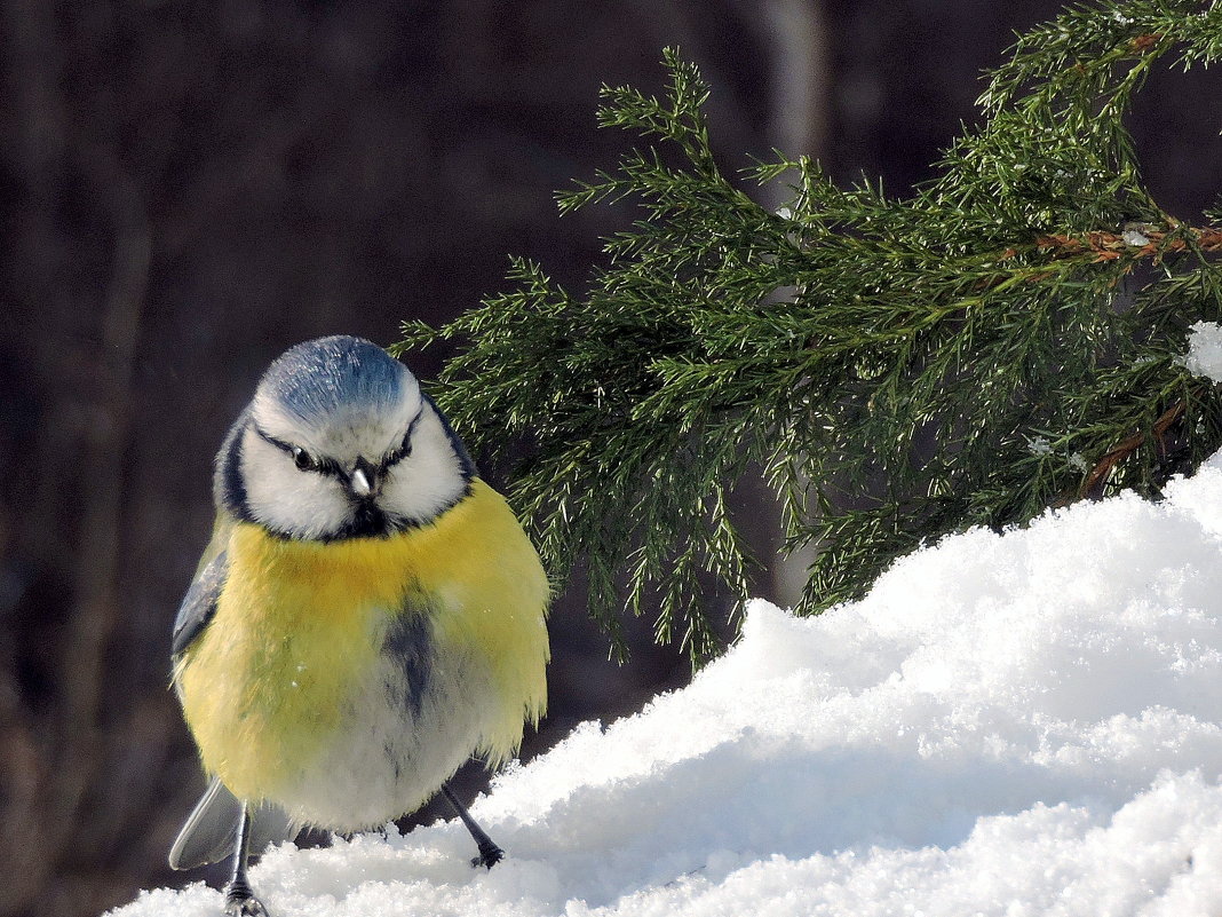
* **the brown twig located at column 1129, row 448 grip opening:** 2 millimeters.
* **depth reading for the brown twig located at column 1129, row 448:** 254 millimeters.
